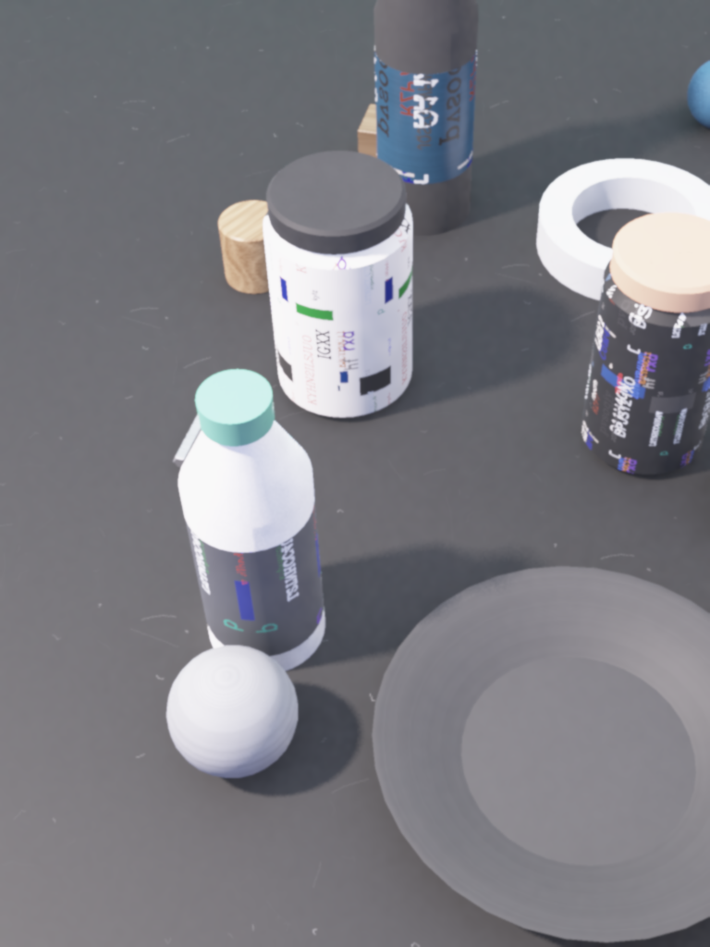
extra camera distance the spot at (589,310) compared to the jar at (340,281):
13.2 centimeters
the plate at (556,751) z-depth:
56.4 centimeters
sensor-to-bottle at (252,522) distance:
51.8 centimeters
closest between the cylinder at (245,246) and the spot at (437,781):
the spot at (437,781)
